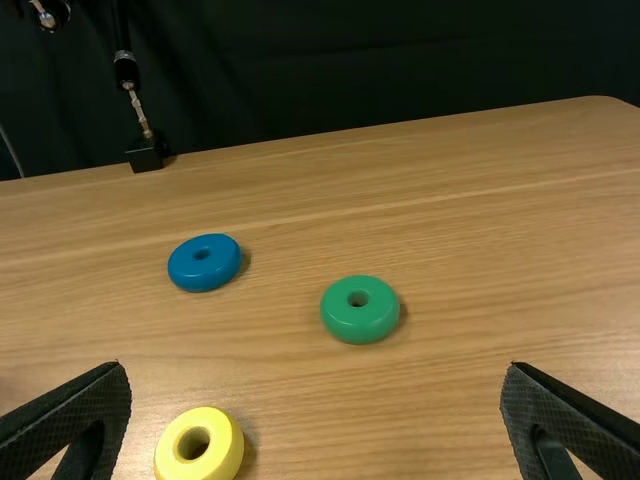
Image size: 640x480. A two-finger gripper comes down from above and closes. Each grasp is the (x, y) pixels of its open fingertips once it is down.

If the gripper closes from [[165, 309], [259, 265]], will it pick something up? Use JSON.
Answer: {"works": false, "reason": "slips"}

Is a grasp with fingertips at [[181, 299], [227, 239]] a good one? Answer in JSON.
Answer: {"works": true}

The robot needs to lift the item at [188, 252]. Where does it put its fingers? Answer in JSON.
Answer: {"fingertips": [[159, 284], [251, 250]]}

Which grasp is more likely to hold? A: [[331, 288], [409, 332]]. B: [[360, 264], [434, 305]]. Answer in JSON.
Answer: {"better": "A", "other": "misses"}

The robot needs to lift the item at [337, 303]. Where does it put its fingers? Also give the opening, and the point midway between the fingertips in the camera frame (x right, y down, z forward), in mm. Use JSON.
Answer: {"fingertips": [[307, 319], [413, 312]], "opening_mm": 79, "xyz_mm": [35, 56, 291]}

